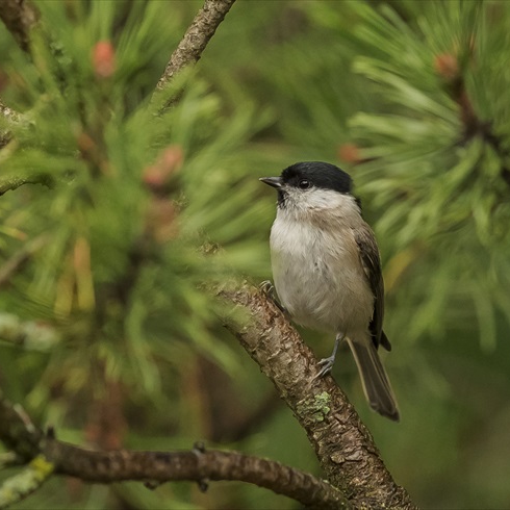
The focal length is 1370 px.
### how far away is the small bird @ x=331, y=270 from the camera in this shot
53.6 cm

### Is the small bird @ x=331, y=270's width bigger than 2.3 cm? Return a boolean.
true

